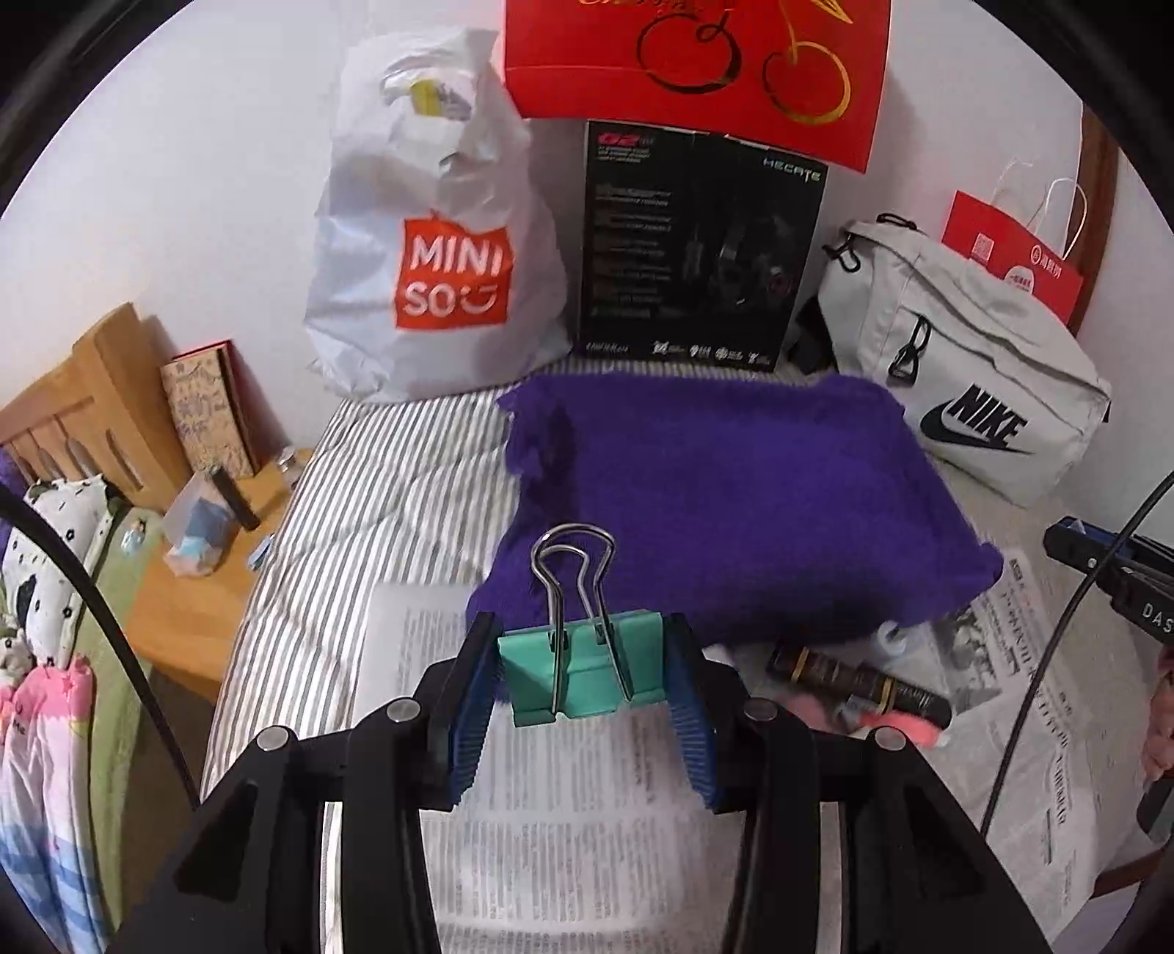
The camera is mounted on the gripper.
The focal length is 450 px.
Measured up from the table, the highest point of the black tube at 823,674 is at 2.4 centimeters.
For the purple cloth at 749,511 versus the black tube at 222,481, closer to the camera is the purple cloth.
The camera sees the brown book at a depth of 46.8 centimeters.
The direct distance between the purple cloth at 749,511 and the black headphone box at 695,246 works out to 23.3 centimeters.
